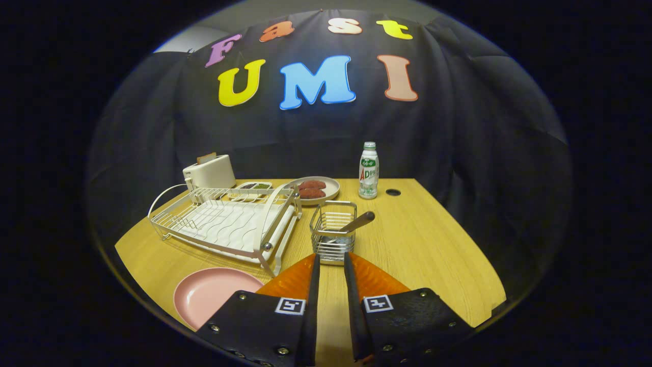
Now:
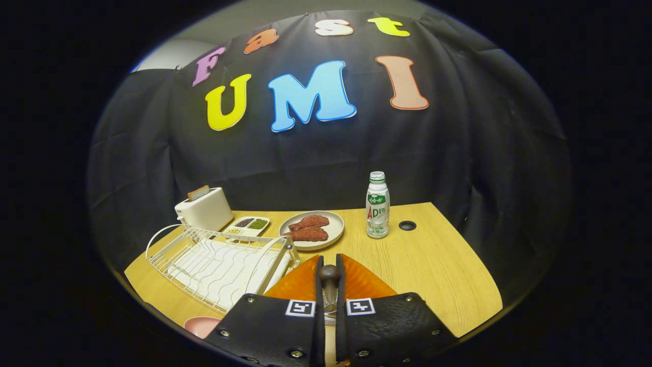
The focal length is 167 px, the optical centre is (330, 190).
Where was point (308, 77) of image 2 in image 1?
[317, 67]
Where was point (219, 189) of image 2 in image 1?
[226, 156]
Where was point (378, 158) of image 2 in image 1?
[371, 137]
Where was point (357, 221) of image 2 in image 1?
[350, 188]
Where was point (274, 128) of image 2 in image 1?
[282, 106]
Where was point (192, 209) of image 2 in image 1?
[201, 171]
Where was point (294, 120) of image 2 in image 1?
[301, 100]
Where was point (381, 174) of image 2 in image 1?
[372, 143]
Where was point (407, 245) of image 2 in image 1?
[393, 205]
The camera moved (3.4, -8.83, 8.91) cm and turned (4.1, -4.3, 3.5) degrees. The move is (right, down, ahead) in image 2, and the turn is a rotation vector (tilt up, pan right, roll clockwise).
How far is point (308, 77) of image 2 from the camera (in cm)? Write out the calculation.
In image 1: (317, 67)
Lens distortion: too large to triangulate
Depth ~ 48.8 cm
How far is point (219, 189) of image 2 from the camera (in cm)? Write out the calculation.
In image 1: (226, 156)
Lens distortion: too large to triangulate
Depth ~ 54.2 cm
